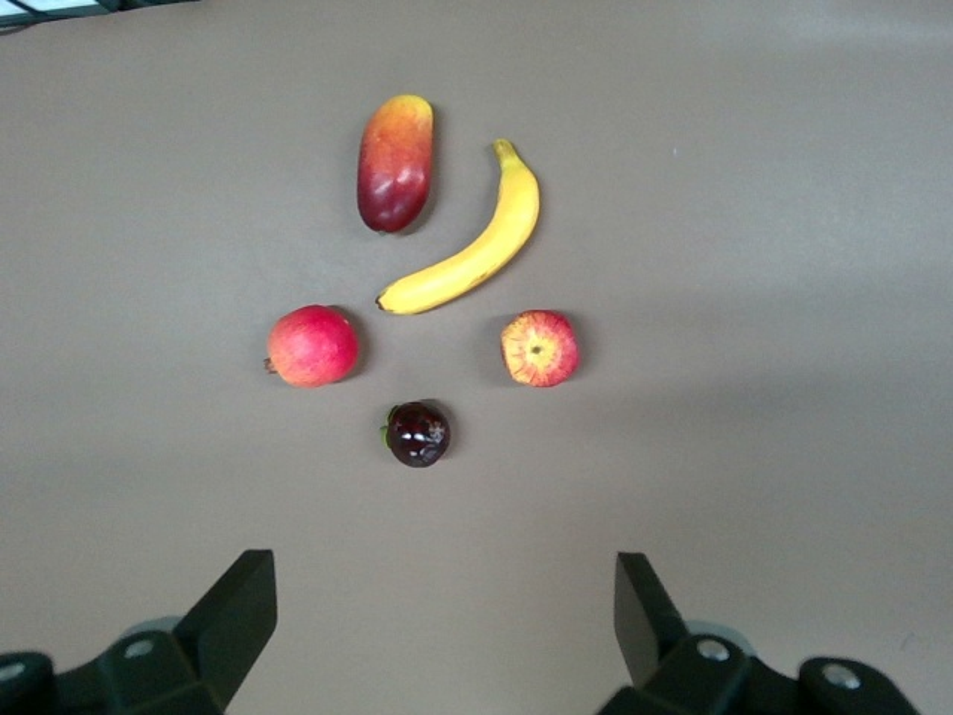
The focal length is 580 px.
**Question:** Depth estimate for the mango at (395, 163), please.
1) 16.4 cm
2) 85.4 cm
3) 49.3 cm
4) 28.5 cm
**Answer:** 3

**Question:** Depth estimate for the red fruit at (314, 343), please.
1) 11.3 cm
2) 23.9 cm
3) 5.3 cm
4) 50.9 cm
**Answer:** 4

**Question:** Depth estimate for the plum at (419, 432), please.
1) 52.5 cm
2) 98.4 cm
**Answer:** 1

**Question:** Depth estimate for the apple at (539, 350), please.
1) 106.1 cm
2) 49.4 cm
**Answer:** 2

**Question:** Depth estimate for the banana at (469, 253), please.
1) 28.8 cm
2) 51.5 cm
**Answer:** 2

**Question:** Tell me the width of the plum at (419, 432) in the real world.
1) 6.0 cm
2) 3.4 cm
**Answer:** 1

